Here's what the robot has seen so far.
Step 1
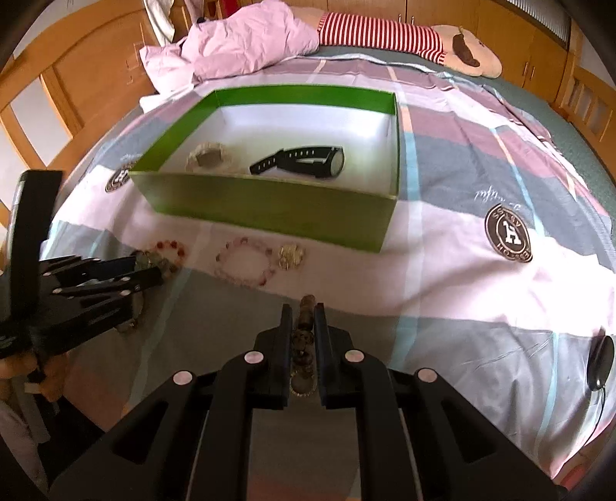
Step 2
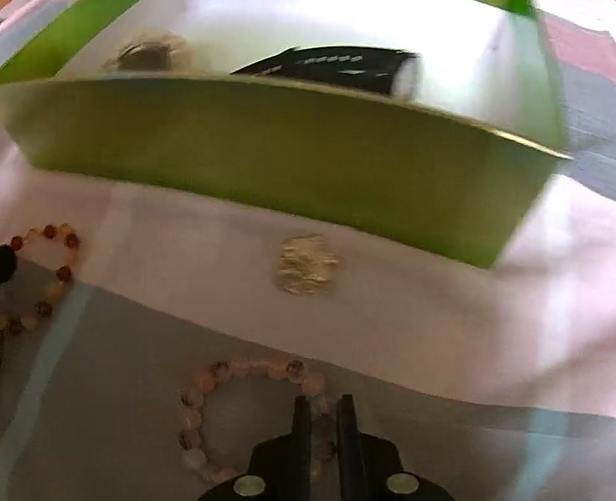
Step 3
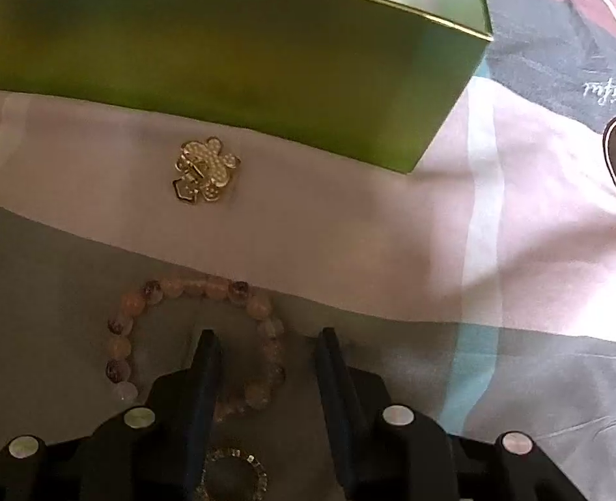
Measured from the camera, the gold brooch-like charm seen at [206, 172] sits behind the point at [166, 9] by 0.036 m.
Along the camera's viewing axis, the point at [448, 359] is 0.129 m out.
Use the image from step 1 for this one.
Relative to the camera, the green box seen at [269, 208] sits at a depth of 0.195 m.
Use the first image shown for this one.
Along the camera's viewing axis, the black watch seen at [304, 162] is 0.254 m out.
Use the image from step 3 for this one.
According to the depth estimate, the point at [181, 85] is 0.131 m from the camera.
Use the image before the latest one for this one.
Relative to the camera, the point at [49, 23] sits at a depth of 0.179 m.
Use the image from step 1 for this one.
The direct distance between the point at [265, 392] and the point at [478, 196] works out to 0.308 m.
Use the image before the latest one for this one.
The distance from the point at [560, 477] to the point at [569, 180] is 0.154 m.
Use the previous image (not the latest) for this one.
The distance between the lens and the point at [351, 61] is 0.216 m.
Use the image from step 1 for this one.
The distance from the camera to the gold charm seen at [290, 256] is 0.206 m.
